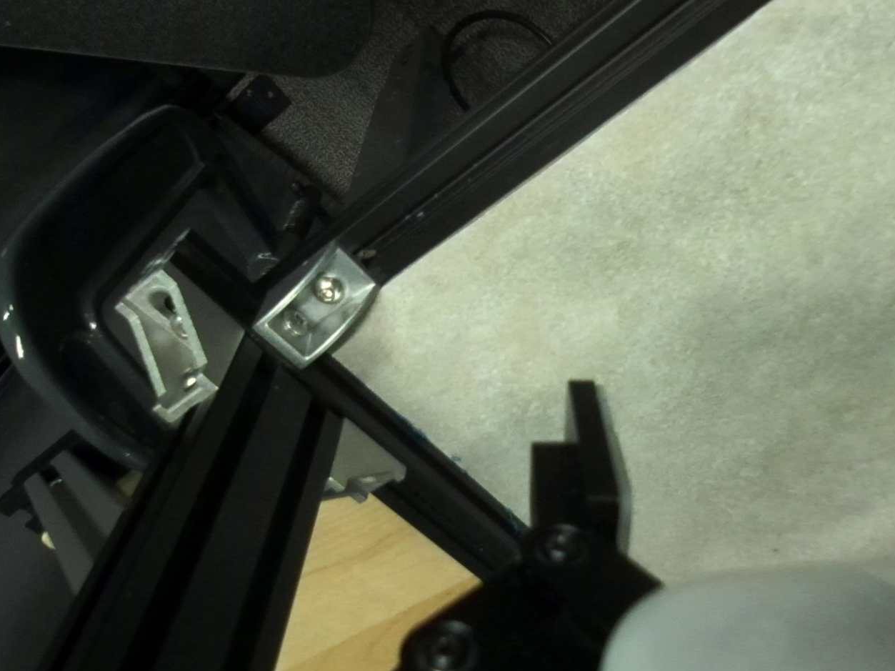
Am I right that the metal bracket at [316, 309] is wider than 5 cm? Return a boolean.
False
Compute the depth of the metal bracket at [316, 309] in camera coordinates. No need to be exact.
Roughly 0.23 m from the viewpoint.
